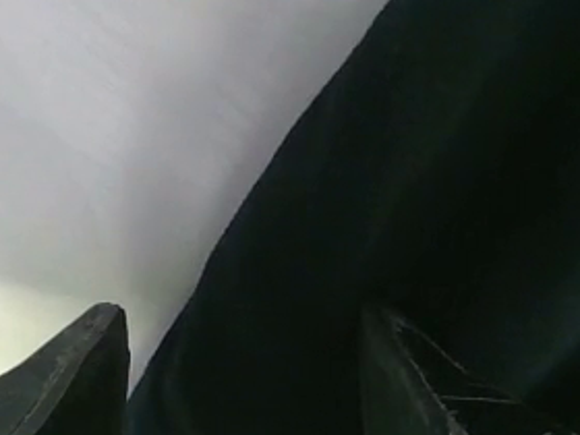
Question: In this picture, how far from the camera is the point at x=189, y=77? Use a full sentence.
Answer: The distance between the lens and the point at x=189, y=77 is 117 mm.

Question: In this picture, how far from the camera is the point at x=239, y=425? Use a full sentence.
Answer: The distance between the lens and the point at x=239, y=425 is 158 mm.

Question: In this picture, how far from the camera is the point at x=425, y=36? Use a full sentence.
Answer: The distance between the lens and the point at x=425, y=36 is 107 mm.

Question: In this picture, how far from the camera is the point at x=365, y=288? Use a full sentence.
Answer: The distance between the lens and the point at x=365, y=288 is 135 mm.

